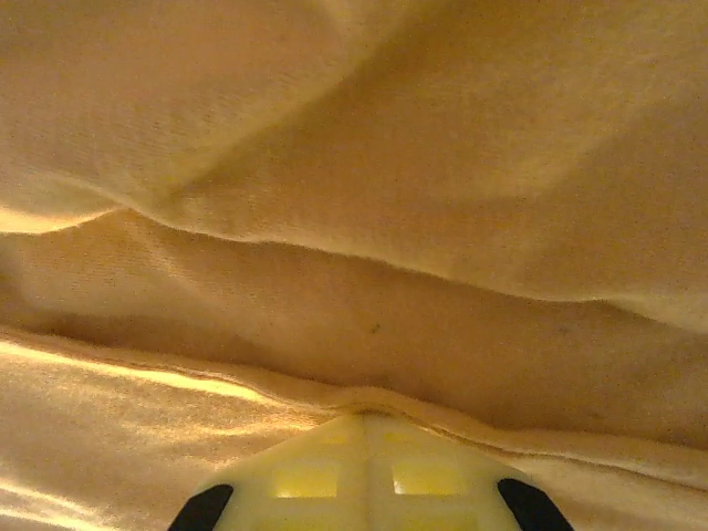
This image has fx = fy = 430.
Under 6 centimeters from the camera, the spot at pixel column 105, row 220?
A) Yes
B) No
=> B)
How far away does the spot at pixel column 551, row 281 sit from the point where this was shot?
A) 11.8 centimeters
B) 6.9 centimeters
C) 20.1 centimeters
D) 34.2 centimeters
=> B)
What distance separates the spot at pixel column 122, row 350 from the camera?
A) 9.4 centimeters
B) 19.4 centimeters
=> A)
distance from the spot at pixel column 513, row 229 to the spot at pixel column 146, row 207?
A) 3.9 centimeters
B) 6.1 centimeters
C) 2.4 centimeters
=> B)
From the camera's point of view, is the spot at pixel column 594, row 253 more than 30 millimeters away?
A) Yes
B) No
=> A)
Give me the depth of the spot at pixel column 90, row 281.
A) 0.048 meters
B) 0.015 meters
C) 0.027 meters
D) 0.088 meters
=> D)
